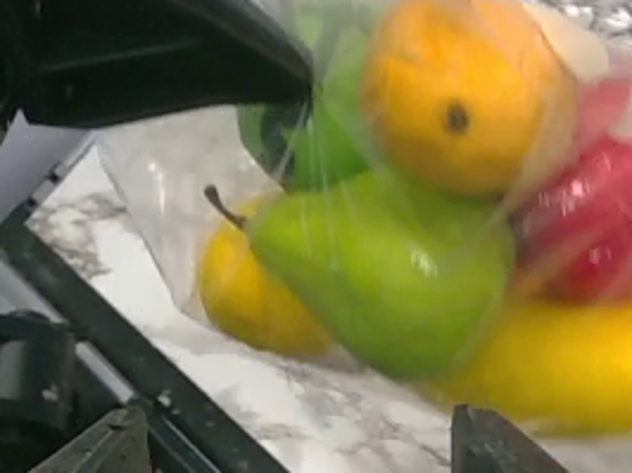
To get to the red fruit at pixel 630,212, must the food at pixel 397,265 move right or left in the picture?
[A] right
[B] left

[A] right

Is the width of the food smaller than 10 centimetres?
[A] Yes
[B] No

[A] Yes

